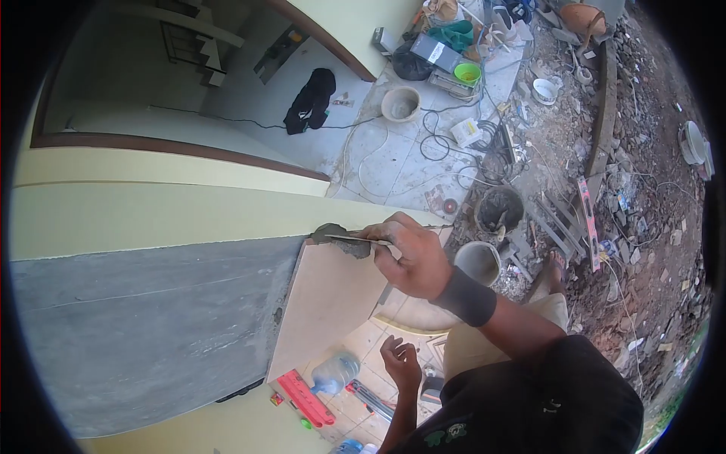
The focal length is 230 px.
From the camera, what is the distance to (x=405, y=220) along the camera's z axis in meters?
0.292

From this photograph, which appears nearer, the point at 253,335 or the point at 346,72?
the point at 253,335

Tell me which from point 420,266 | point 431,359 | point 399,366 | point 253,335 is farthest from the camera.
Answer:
point 431,359

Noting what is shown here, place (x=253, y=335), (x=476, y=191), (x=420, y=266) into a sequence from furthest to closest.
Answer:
(x=476, y=191) > (x=253, y=335) > (x=420, y=266)

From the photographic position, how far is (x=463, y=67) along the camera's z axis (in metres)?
1.136

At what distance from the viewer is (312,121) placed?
1.762 m

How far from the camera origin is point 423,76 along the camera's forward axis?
1228 millimetres

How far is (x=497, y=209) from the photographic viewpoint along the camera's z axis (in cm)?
114.5

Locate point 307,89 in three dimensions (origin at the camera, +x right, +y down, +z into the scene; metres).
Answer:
(-0.540, -1.317, 1.793)

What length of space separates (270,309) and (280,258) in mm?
91

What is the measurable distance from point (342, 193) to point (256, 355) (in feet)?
4.765

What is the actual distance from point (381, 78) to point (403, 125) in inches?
18.58

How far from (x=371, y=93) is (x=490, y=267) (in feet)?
4.804

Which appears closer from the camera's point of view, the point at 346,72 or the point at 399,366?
the point at 399,366

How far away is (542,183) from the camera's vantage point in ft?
3.529

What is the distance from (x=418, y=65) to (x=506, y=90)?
1.958 ft

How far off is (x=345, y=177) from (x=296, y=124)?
72.3 cm

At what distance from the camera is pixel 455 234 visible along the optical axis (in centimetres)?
135.9

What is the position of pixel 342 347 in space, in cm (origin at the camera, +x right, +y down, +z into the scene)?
(-19.0, 93.9, 174.0)

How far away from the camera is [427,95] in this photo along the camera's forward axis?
1310 millimetres

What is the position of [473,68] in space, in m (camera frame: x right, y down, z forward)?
(0.727, -1.107, 1.151)

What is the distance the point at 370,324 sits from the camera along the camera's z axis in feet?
5.278

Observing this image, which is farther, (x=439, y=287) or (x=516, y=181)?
(x=516, y=181)
